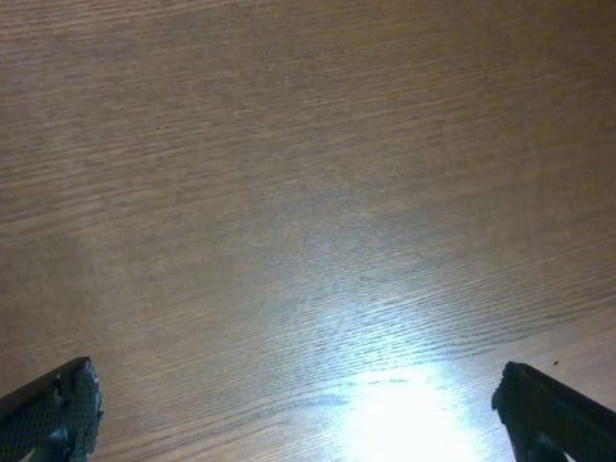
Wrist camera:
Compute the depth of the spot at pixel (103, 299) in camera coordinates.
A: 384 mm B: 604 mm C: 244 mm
C
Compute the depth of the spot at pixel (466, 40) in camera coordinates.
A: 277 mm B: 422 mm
A
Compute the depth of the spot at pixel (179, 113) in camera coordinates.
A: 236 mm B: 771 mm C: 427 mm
A
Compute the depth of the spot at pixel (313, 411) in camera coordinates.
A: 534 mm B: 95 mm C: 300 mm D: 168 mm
C
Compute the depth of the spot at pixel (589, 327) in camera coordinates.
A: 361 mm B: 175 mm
A
